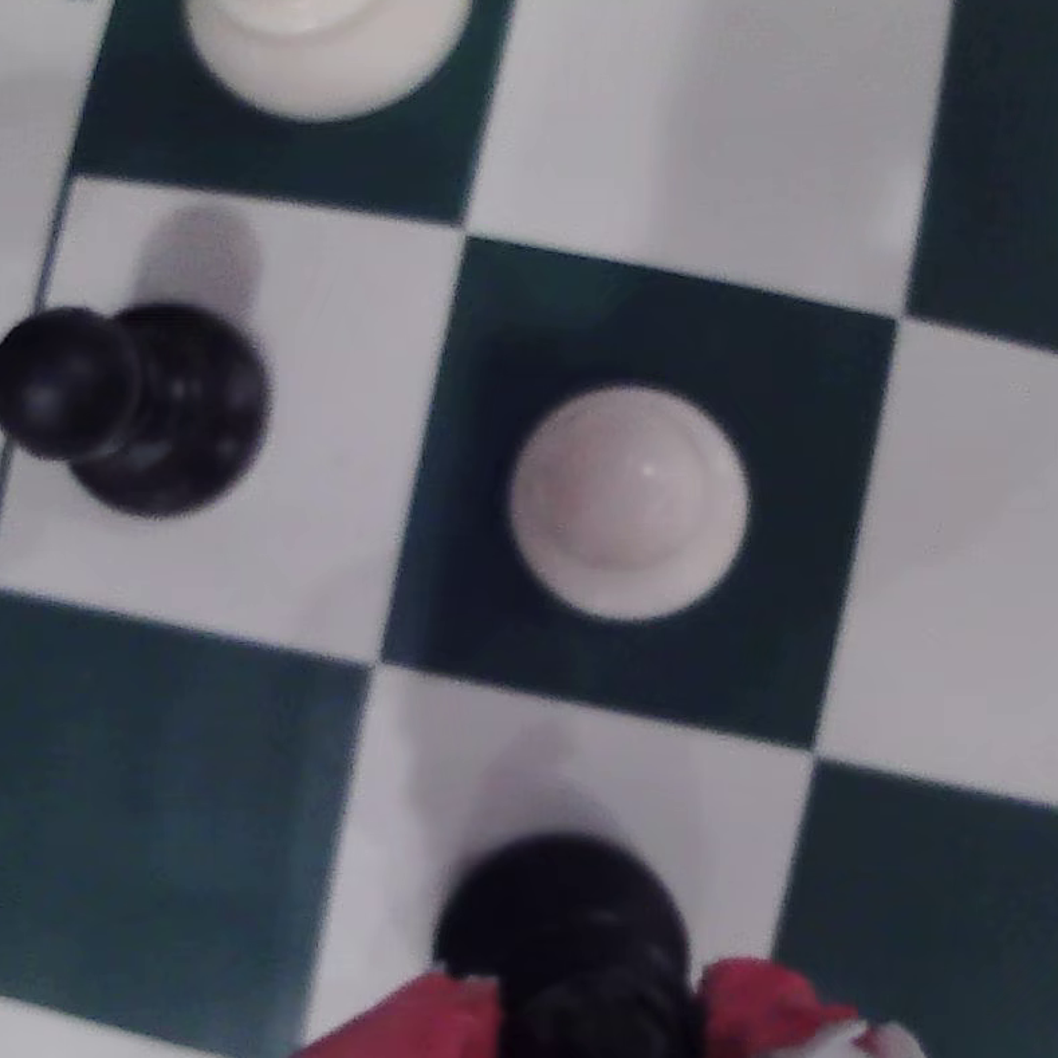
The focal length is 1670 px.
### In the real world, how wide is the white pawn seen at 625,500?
1.9 cm.

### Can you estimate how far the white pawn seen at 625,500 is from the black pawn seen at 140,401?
3.8 cm.

